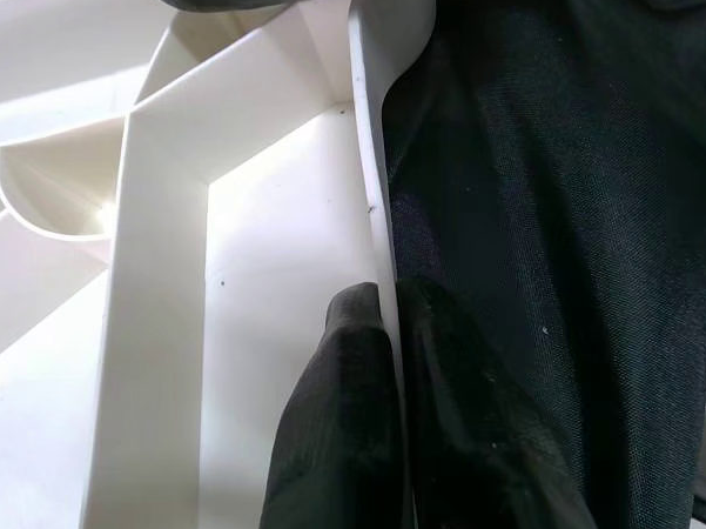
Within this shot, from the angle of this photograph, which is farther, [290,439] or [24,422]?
[24,422]

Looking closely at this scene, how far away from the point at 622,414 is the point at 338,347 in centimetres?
6.2

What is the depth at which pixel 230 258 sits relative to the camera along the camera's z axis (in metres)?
0.14

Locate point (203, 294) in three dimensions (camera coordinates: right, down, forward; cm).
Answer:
(-4.4, 0.9, 14.0)

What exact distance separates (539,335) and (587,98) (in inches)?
2.30

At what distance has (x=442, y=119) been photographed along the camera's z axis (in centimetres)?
12.1

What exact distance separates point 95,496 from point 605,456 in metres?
0.10

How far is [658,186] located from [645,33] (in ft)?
0.13

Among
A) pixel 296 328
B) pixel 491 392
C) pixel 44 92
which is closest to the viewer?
pixel 491 392

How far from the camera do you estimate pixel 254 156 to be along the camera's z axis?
0.15 m

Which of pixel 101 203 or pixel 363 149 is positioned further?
pixel 101 203

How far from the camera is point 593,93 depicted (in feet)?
0.38

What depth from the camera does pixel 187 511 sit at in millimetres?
115

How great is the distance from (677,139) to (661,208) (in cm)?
1.8

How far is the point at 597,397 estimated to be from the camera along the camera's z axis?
9.5 centimetres

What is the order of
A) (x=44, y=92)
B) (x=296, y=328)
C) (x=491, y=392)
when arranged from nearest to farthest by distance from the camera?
(x=491, y=392)
(x=296, y=328)
(x=44, y=92)

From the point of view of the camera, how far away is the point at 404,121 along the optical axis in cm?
12.1

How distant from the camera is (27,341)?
15.6 cm

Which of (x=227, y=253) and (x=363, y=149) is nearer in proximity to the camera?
(x=363, y=149)

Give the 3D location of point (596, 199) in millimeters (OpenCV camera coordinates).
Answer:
(54, -14, 106)

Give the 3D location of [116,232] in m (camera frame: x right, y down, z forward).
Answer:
(-0.058, -0.008, 0.117)

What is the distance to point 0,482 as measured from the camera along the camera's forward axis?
128 millimetres
